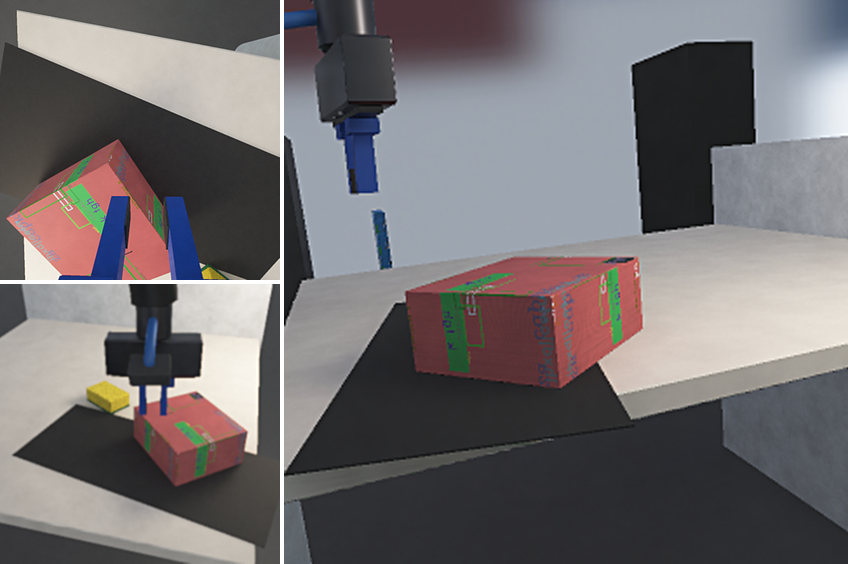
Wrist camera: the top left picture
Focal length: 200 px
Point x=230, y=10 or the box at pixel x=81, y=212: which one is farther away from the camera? point x=230, y=10
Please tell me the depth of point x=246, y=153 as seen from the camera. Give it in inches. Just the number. 12.1
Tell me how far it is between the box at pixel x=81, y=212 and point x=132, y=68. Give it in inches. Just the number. 8.0
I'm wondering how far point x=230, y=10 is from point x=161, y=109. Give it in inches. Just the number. 28.9
